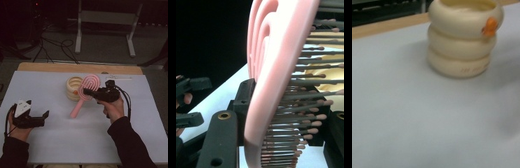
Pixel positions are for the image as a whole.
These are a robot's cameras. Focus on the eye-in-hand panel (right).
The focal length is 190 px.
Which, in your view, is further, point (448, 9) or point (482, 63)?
point (482, 63)

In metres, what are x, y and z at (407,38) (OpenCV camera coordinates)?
(-0.058, -0.091, 0.374)

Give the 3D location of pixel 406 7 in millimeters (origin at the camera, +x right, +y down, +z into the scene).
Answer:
(-349, -897, 2173)

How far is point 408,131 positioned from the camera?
0.215 meters

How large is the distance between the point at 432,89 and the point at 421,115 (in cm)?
5.0

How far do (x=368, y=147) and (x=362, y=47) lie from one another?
0.689 feet

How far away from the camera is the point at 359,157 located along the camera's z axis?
186 mm

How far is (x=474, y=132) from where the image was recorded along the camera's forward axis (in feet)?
0.727

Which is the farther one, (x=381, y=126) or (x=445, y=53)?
(x=445, y=53)

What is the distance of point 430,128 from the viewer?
221 millimetres

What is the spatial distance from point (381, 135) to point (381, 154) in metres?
0.024

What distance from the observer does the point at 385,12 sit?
6.740 feet

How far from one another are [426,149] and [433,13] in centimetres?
17.2

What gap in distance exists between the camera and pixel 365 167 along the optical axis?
179 mm

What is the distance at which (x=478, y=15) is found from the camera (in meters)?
0.232

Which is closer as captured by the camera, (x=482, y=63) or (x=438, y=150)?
(x=438, y=150)

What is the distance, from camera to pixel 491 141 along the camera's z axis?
21.4cm
